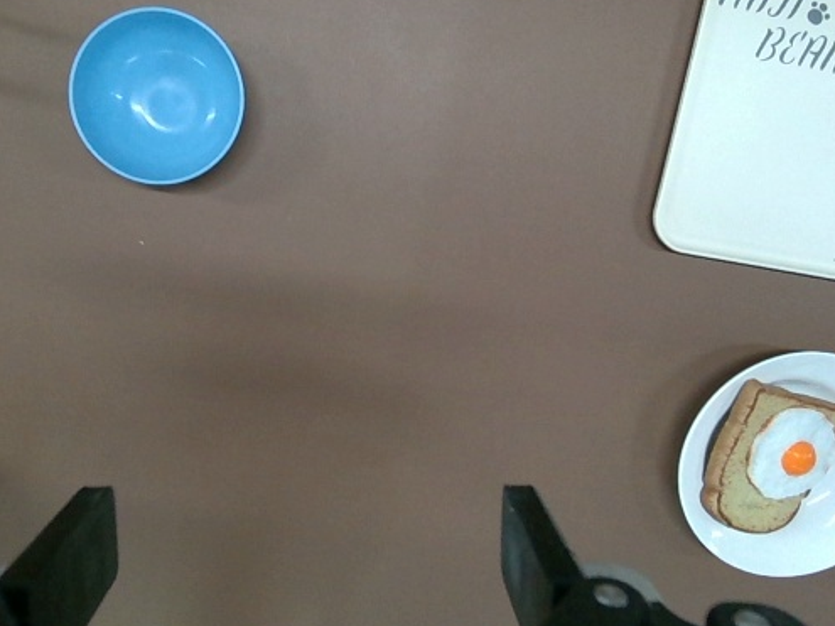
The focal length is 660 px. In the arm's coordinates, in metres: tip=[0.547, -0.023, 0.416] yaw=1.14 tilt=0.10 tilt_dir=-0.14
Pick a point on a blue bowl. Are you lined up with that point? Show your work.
Blue bowl: pixel (157, 100)
Where the gripper would land: (327, 234)
Offset right in the image ≈ -0.137 m
Offset up in the image ≈ 0.118 m
Image right, in the arm's axes = (cos(yaw), sin(yaw)) = (cos(1.14), sin(1.14)) = (0.418, 0.909)
Image up, in the arm's axes = (-sin(yaw), cos(yaw)) = (-0.909, 0.418)
Move = offset right · image right + offset up · image up = -0.137 · (0.418, 0.909) + 0.118 · (-0.909, 0.418) = (-0.165, -0.075) m
Goal = tip + move = (0.547, -0.023) + (-0.165, -0.075) = (0.382, -0.098) m
Length of the move = √((-0.165)² + (-0.075)²) = 0.181 m
Lined up (within 0.02 m)? 0.181 ≥ 0.02, so no
